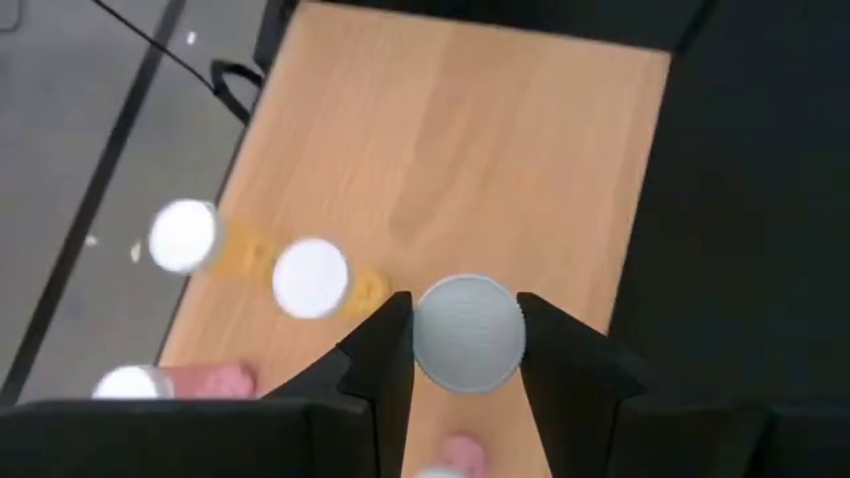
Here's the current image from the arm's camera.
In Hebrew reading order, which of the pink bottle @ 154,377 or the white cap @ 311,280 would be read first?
the white cap
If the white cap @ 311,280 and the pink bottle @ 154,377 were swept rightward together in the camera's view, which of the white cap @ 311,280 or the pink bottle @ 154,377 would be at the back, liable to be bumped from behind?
the pink bottle
